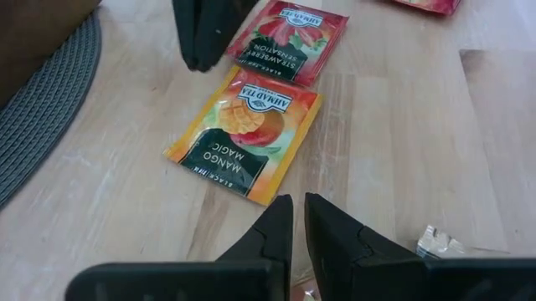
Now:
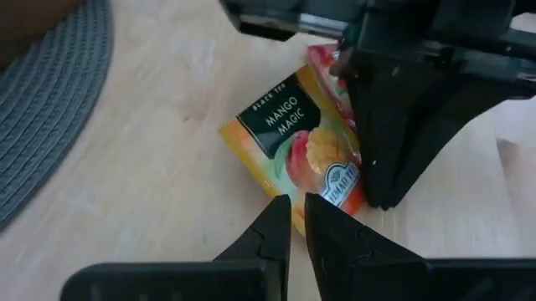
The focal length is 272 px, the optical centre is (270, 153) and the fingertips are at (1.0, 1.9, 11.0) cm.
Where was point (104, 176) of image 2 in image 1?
[93, 139]
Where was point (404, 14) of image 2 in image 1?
out of view
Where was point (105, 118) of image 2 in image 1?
[95, 99]
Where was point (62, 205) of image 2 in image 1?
[65, 161]
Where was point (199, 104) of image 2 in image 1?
[164, 77]
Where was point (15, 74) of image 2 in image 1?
[33, 84]
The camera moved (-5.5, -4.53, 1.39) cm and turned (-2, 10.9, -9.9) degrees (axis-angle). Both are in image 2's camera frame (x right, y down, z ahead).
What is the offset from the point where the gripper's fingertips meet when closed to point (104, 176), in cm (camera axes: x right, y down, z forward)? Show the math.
In image 1: (93, 139)
Lens distortion: small
With the camera's turn undone = (93, 139) rotated by (2, -10.9, 9.9) degrees = (14, 86)
Shift in x = 14 - 104 = -90 px
Pixels from centre = 14 - 270 = -256 px
Depth = (focal length · move right - pixels from centre · move ahead) / shift = (272 · (-5.5) - (-256) · 1.39) / (-90) = (-1496 - (-355.84)) / (-90) = -1140.16 / (-90) = 12.7 cm
Right of the camera = (x - centre x) · depth / focal length = (104 - 270) · 12.7 / 272 = -7.8 cm
Down from the camera = (y - centre y) · depth / focal length = (176 - 153) · 12.7 / 272 = 1.1 cm
From the fingertips = (right, down, depth) - fingertips = (-7.8, 1.1, 12.7) - (1.0, 1.9, 11.0) = (-8.8, -0.8, 1.7) cm
Between the fingers? no
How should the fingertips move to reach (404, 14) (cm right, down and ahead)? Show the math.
In image 1: out of view, so can't triangulate
Depth by eye ≈ 9.8 cm
Right of the camera = (x - centre x) · depth / focal length = (404 - 270) · 9.8 / 272 = 4.8 cm
Down from the camera = (y - centre y) · depth / focal length = (14 - 153) · 9.8 / 272 = -5.0 cm
From the fingertips = (right, down, depth) - fingertips = (4.8, -5.0, 9.8) - (1.0, 1.9, 11.0) = (3.8, -6.9, -1.2) cm
Between the fingers? no
